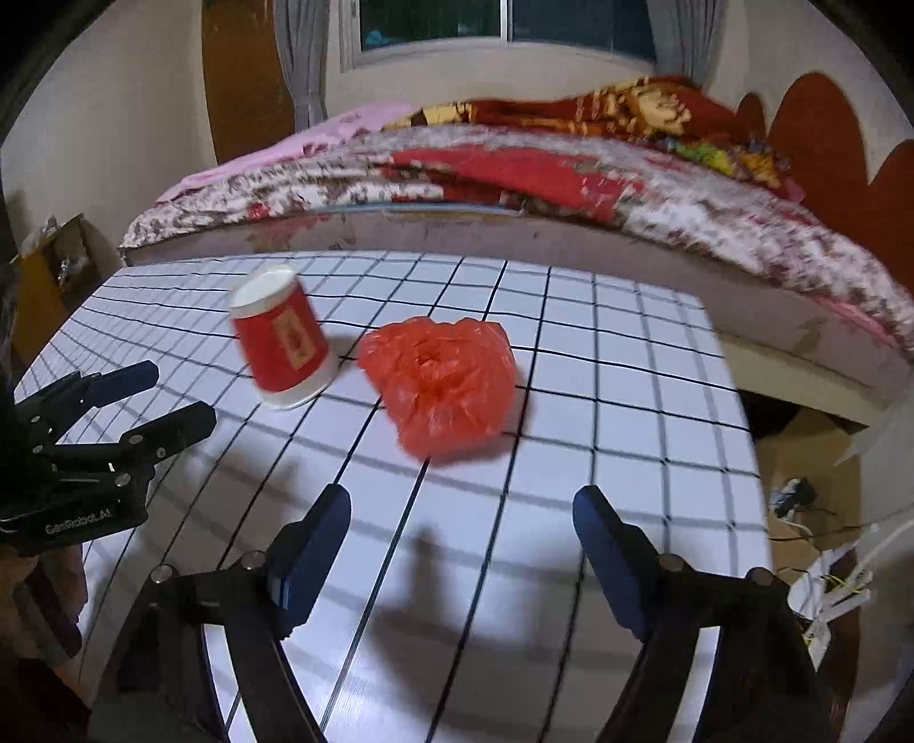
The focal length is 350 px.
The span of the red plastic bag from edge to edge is 7 cm.
